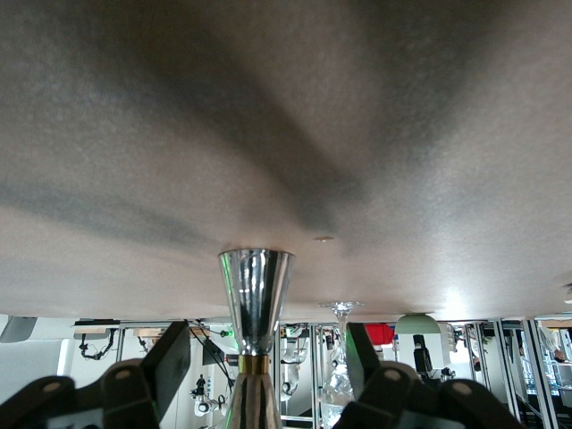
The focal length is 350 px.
What is the depth value of the steel jigger at (254, 304)? (in cm) Number only. Answer: 17.1
Can you tell how far the spot at pixel (285, 121) is from the camera? (in cm) Number only. Answer: 6.9
does the camera sit more than 6.9 cm from the spot at pixel (302, 224) Answer: yes
Quick one: depth of the spot at pixel (342, 292)? (in cm) Number only. Answer: 37.5
I'd like the distance from the camera to the spot at pixel (33, 35). (in cm) Number only. Answer: 4.8
What is the distance between the camera and the spot at pixel (198, 255)? (in cm) Number only. Answer: 17.8
